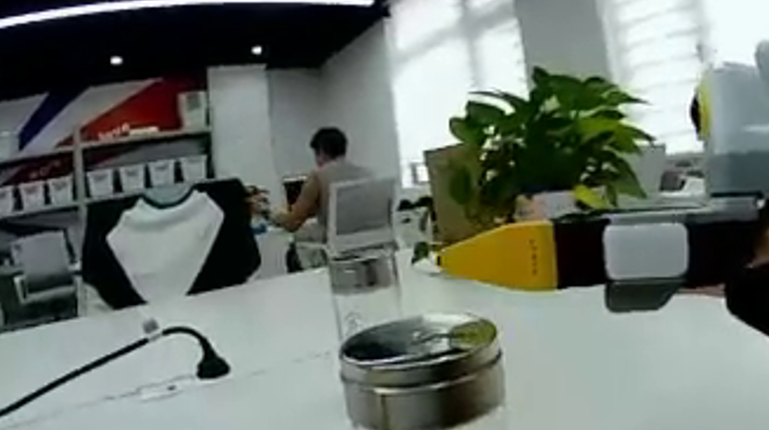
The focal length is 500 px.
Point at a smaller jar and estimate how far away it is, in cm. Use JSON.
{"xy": [360, 278], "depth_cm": 36.6}
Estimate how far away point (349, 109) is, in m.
4.974
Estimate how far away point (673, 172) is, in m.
1.573
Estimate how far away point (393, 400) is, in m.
0.141
